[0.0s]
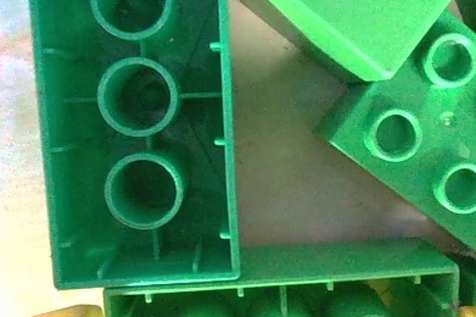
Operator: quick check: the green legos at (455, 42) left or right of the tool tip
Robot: right
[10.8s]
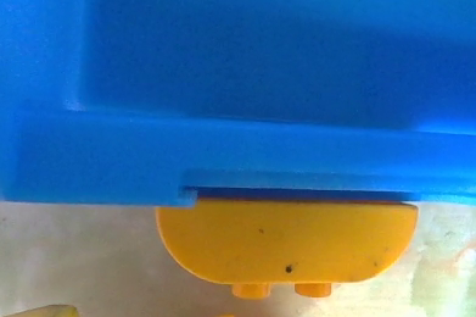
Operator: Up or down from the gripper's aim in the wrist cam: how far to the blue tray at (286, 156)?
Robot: up 1.2 inches
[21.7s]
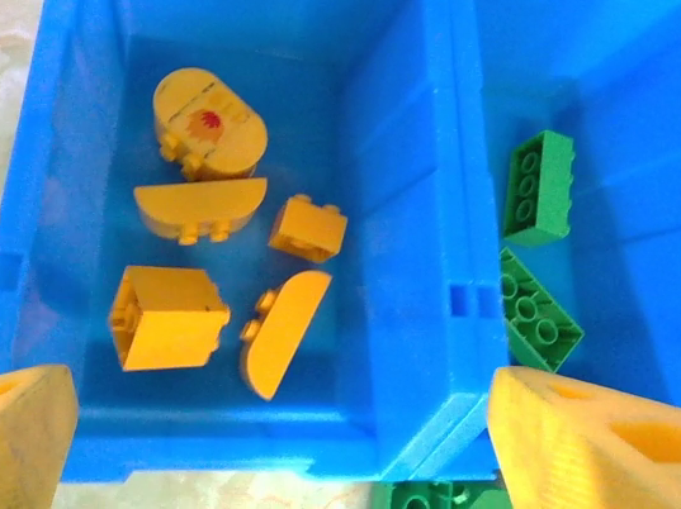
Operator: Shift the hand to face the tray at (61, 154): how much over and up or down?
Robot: left 3.0 inches; up 0.2 inches
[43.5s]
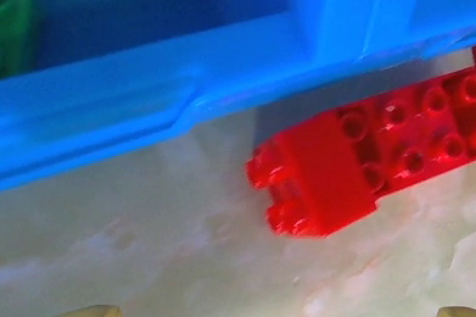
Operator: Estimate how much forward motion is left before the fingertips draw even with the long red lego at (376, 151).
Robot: around 2.6 inches
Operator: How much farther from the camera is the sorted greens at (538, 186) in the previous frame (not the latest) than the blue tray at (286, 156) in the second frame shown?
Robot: 7.9 inches
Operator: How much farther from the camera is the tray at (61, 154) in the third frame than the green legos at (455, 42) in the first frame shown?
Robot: 3.5 inches
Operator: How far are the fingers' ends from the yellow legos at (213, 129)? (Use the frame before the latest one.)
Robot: around 6.7 inches
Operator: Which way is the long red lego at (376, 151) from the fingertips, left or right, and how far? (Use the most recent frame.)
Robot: right 1.2 inches
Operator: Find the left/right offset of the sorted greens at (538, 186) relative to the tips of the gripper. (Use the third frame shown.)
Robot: right 5.8 inches
